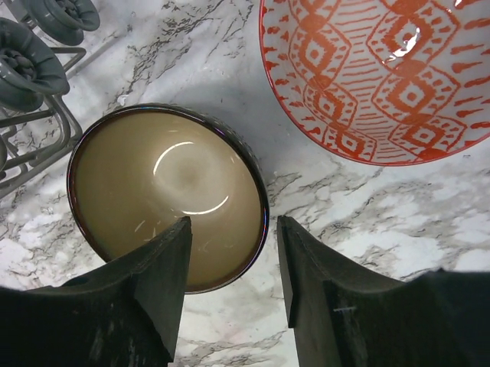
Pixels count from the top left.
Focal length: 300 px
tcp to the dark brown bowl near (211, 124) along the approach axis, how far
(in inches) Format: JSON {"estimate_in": 1.2}
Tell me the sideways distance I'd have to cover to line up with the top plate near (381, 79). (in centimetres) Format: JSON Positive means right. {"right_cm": 7.9}
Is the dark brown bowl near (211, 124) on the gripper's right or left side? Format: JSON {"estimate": "left"}
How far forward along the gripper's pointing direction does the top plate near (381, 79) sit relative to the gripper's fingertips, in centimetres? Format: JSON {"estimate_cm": 6.7}
